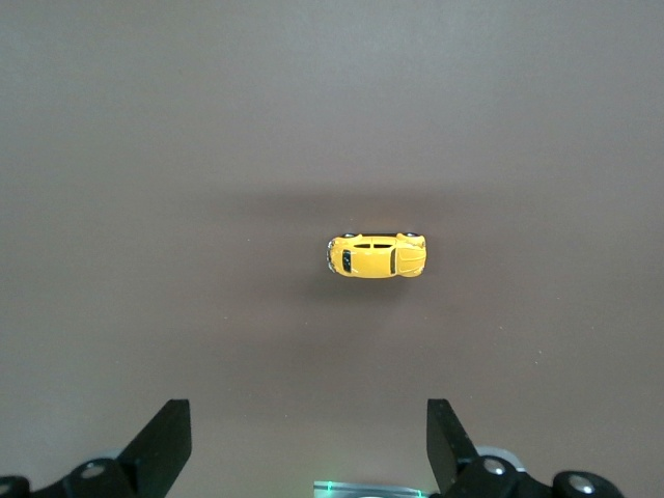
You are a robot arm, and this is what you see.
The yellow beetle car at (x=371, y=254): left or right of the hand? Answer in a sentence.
Aligning the TCP with the yellow beetle car at (x=371, y=254) requires a shift to the right.
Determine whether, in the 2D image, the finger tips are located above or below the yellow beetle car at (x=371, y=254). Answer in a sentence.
In the 2D image, the finger tips are below the yellow beetle car at (x=371, y=254).
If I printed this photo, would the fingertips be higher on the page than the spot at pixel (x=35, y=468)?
Yes.
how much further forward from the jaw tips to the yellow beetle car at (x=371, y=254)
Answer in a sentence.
The approach-axis offset between the TCP and the yellow beetle car at (x=371, y=254) is 268 mm.
